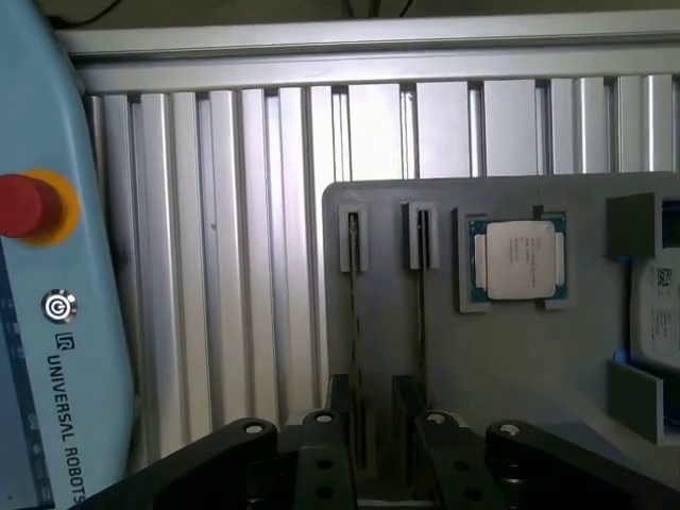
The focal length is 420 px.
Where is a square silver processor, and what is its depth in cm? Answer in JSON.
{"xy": [521, 254], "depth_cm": 22.4}
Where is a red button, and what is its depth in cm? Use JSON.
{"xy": [32, 207], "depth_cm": 18.6}
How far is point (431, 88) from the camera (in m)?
0.244
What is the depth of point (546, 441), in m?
0.094
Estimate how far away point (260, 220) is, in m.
0.247
